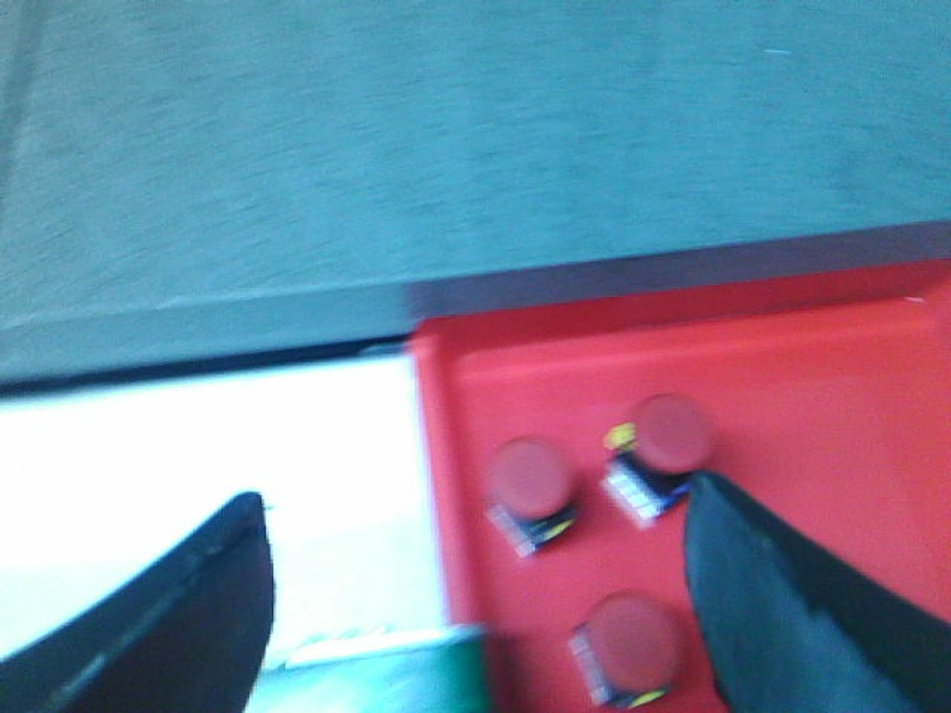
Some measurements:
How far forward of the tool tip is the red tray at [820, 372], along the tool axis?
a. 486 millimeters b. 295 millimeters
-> b.
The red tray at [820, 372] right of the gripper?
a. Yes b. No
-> a.
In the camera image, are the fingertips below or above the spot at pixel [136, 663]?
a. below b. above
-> b.
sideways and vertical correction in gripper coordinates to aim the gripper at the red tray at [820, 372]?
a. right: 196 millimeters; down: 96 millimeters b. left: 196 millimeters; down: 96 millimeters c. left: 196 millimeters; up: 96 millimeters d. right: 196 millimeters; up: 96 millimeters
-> a.
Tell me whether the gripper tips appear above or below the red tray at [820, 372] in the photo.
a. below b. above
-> a.
